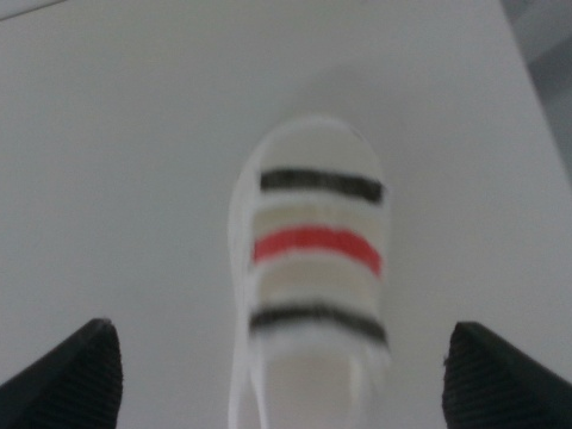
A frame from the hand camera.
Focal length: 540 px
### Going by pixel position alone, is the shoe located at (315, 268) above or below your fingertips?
above

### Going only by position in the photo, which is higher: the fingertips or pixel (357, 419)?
the fingertips

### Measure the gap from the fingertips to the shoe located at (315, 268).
approx. 5.0 cm

